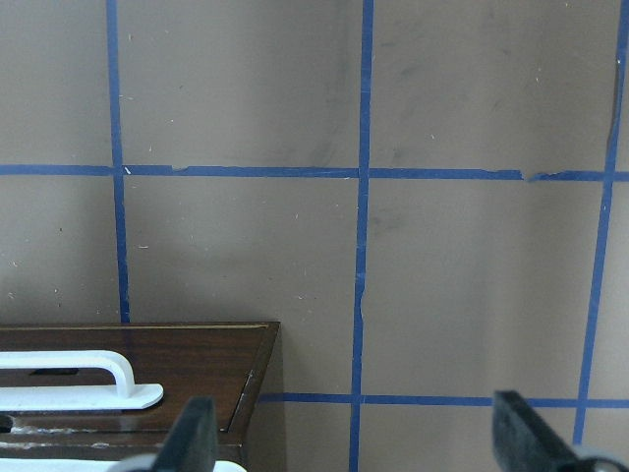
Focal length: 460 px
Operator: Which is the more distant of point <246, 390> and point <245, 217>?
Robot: Point <245, 217>
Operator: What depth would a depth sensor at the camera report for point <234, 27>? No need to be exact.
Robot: 0.43 m
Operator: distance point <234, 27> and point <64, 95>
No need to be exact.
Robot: 0.18 m
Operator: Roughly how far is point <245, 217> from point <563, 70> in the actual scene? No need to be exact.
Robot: 0.33 m
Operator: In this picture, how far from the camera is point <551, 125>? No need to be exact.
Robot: 0.43 m
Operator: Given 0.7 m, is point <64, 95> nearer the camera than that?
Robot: Yes
